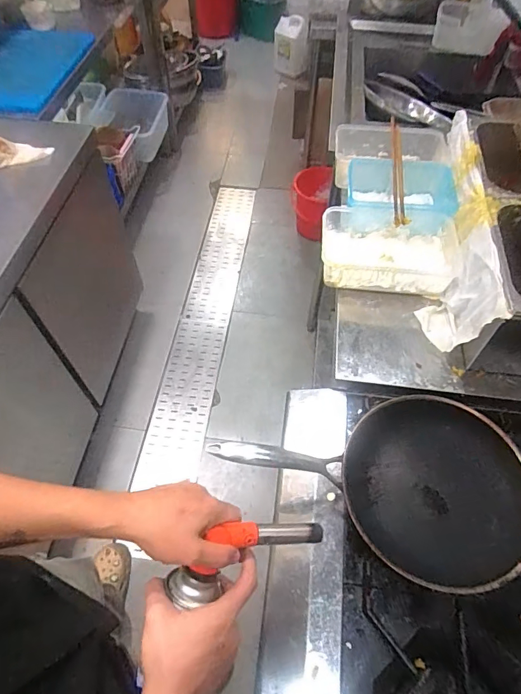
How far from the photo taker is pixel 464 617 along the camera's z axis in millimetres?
563

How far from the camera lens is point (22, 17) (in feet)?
4.997

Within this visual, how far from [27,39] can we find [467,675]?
2085 millimetres

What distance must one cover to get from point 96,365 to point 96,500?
1.563 m

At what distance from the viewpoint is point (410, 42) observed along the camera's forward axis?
5.187 feet

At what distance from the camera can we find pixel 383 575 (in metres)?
0.586

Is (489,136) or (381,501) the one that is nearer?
(381,501)

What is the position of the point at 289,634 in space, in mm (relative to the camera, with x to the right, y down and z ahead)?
(39, 380, 561)

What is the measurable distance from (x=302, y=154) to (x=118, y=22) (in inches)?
41.83

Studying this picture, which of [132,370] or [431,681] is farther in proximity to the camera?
[132,370]

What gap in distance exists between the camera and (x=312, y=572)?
1.950 ft

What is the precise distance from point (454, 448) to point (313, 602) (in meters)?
0.313

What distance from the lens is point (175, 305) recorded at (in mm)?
1874

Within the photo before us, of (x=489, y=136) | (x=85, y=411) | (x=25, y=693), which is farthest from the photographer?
(x=85, y=411)

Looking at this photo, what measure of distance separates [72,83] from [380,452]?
59.33 inches

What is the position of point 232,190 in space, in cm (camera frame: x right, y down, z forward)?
(-15.8, -87.9, 238.1)

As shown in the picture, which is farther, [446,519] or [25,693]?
[446,519]

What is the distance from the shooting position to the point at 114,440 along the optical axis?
5.008ft

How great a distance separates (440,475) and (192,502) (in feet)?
1.353

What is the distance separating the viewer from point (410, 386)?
0.721 metres

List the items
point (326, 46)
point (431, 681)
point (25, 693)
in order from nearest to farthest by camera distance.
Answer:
point (25, 693)
point (431, 681)
point (326, 46)

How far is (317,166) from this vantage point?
2.107 meters

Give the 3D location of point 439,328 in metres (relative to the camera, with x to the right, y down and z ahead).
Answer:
(0.335, -0.035, 0.796)
